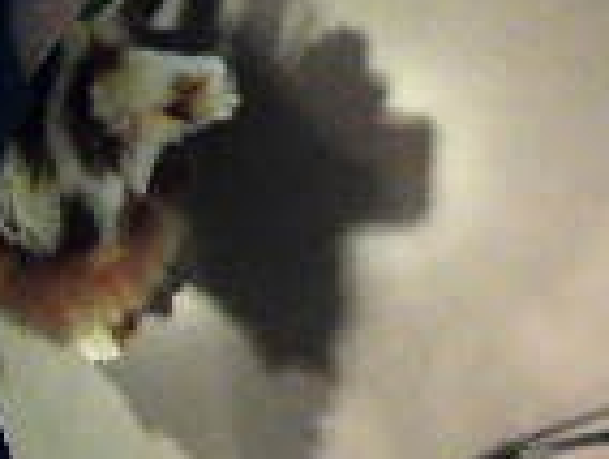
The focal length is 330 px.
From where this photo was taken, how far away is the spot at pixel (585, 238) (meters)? 0.094 m
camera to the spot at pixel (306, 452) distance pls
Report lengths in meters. 0.129 m
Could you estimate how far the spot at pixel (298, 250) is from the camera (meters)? 0.112 m
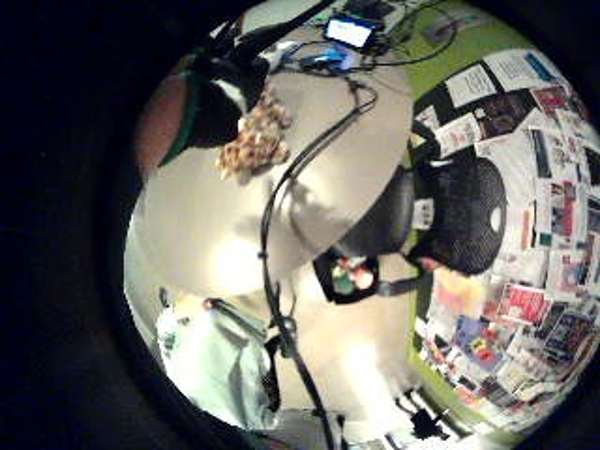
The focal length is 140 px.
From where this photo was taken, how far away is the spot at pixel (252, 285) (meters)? 0.212 m
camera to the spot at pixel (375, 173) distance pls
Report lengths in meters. 0.258 m
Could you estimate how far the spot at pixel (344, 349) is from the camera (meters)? 1.321 m
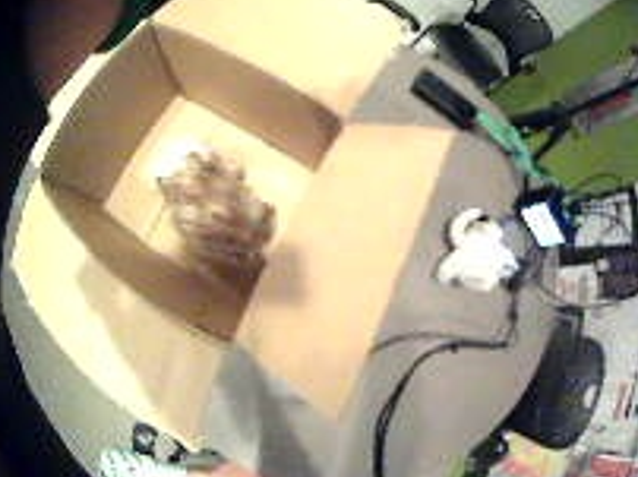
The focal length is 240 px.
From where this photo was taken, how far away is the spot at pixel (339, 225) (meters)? 0.160 m
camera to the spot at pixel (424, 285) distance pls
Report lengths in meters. 0.370 m
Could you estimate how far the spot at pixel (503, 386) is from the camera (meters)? 0.383 m
